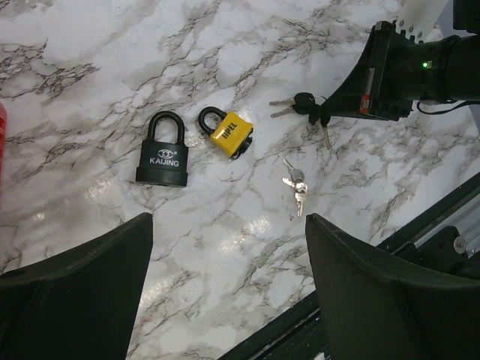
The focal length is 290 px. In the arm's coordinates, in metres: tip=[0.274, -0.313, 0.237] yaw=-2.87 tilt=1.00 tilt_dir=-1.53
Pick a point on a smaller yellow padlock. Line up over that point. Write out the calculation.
Smaller yellow padlock: at (229, 135)
Going straight down, the gripper lands at: (177, 214)
Gap right in the picture ≈ 0.056 m
Gap up in the picture ≈ 0.094 m
Picture right, in the arm's axes = (cos(yaw), sin(yaw)) = (cos(-2.87), sin(-2.87)) = (-0.963, -0.268)
Picture up, in the arm's axes = (-sin(yaw), cos(yaw)) = (0.268, -0.963)
Move = gap right · picture right + gap up · picture up = 0.056 · (-0.963, -0.268) + 0.094 · (0.268, -0.963) = (-0.029, -0.106) m
Target = tip + move = (0.274, -0.313) + (-0.029, -0.106) = (0.245, -0.419) m
Distance to move = √((-0.029)² + (-0.106)²) = 0.110 m
Already lined up (within 0.02 m)? 0.110 ≥ 0.02, so no
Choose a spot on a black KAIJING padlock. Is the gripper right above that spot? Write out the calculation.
Black KAIJING padlock: at (163, 154)
Going straight down, the gripper lands at: (177, 214)
Gap right in the picture ≈ -0.020 m
Gap up in the picture ≈ 0.068 m
Picture right, in the arm's axes = (cos(yaw), sin(yaw)) = (cos(-2.87), sin(-2.87)) = (-0.963, -0.268)
Picture up, in the arm's axes = (-sin(yaw), cos(yaw)) = (0.268, -0.963)
Move = gap right · picture right + gap up · picture up = -0.020 · (-0.963, -0.268) + 0.068 · (0.268, -0.963) = (0.037, -0.060) m
Target = tip + move = (0.274, -0.313) + (0.037, -0.060) = (0.311, -0.373) m
Distance to move = √(0.037² + (-0.060)²) = 0.070 m
Lined up (within 0.02 m)? 0.070 ≥ 0.02, so no
